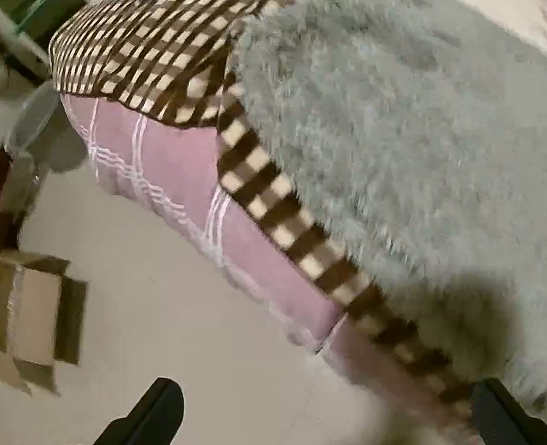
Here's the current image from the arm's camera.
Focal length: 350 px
distance camera the floor at (186, 324)
77.7 cm.

Does this frame include the checked blanket? (yes/no)
Yes.

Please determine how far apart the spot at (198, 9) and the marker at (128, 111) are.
Marker not visible.

Please tell me whether the spot at (181, 196) or the spot at (428, 31) is farther from the camera.
The spot at (181, 196).

